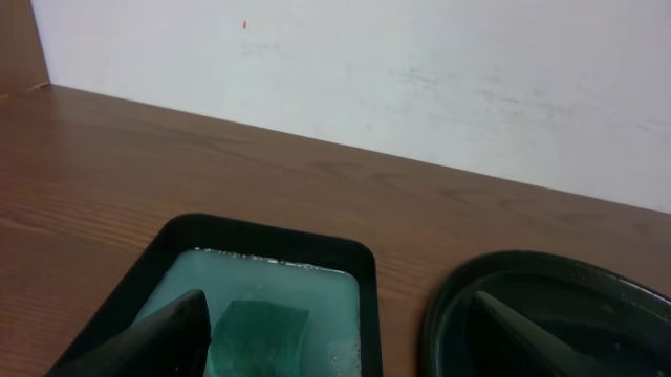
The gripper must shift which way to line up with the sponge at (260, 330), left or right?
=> left
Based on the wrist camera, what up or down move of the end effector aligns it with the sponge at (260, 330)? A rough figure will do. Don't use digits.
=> down one hundred twenty-one millimetres
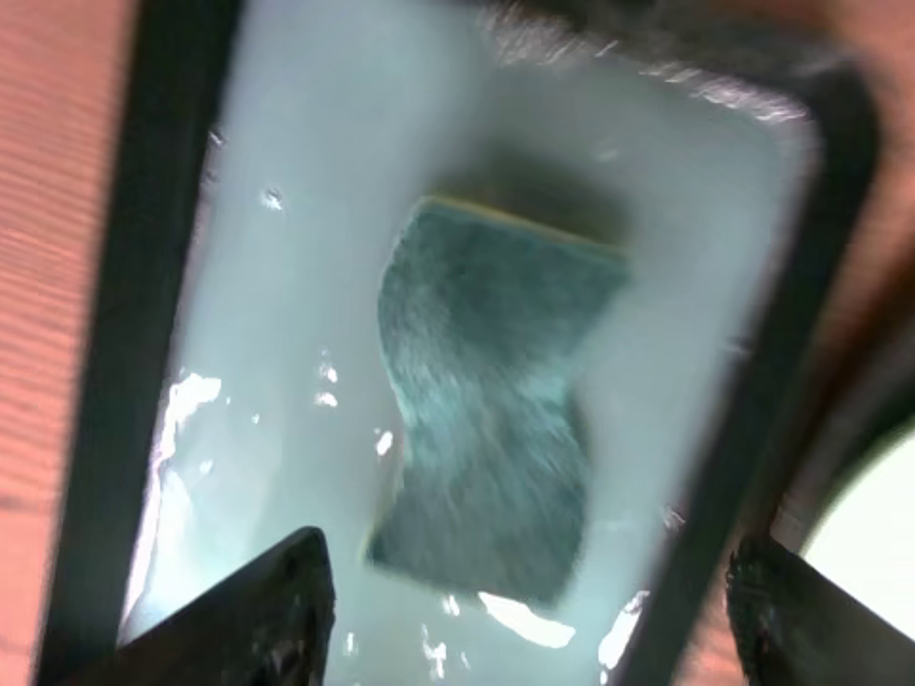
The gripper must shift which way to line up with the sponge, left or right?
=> left
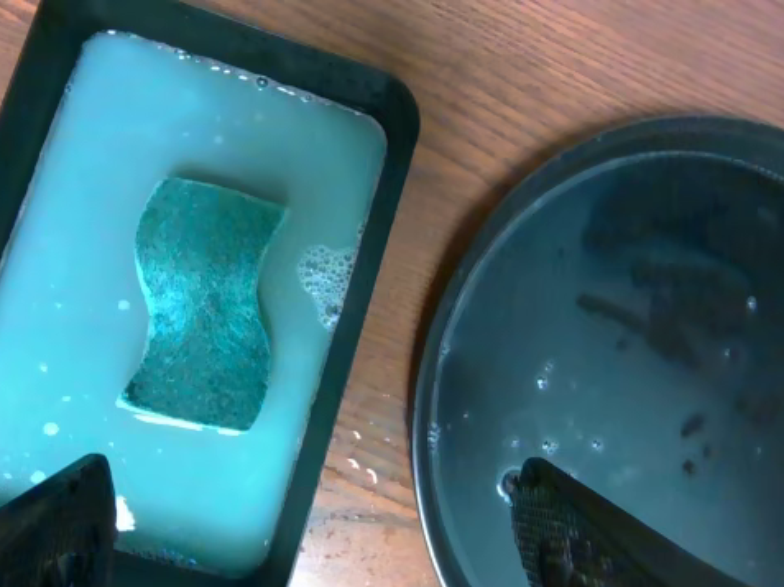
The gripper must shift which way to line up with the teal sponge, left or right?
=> left
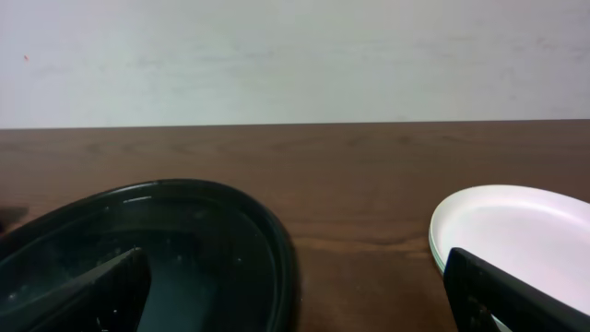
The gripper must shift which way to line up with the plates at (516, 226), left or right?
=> right
